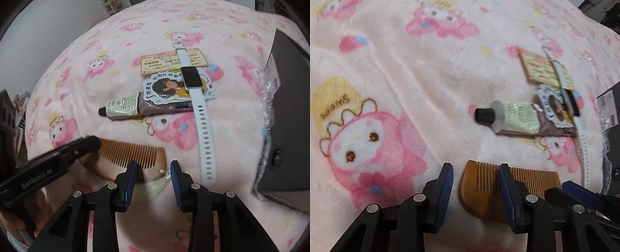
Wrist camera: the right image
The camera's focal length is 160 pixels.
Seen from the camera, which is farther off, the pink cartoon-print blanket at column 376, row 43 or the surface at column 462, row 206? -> Looks like the pink cartoon-print blanket at column 376, row 43.
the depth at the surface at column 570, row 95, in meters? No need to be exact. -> Close to 0.19 m.
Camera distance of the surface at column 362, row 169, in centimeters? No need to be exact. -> It's about 8 cm away.
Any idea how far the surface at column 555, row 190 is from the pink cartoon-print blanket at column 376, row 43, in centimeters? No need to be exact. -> About 22 cm, straight-line.
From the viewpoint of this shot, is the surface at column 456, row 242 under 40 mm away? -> No.
